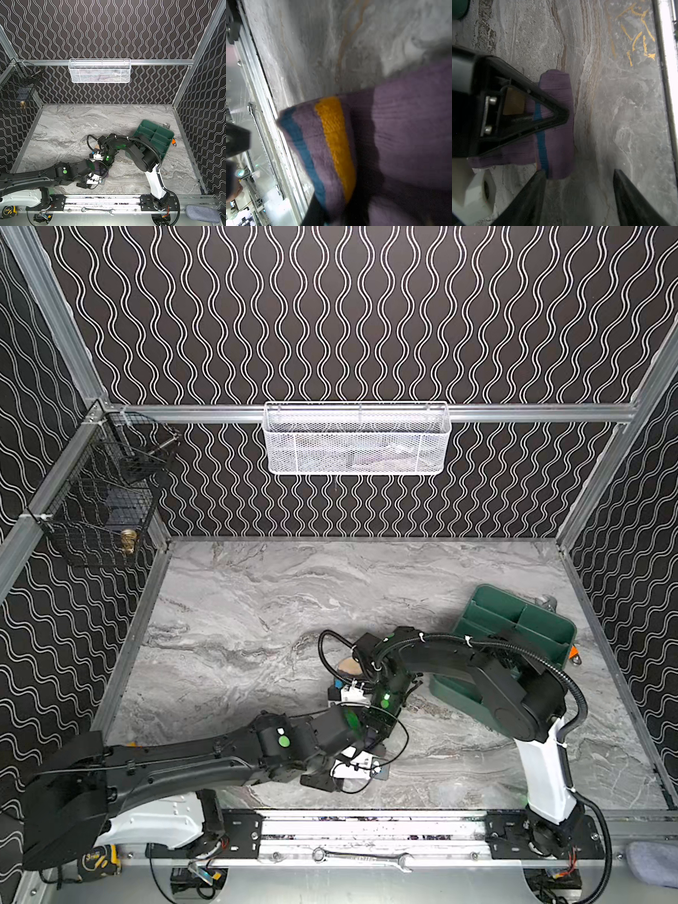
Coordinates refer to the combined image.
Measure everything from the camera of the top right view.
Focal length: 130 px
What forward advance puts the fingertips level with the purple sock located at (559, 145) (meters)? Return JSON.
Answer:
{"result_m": 0.036}
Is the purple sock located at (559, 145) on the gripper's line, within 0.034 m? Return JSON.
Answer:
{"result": true}
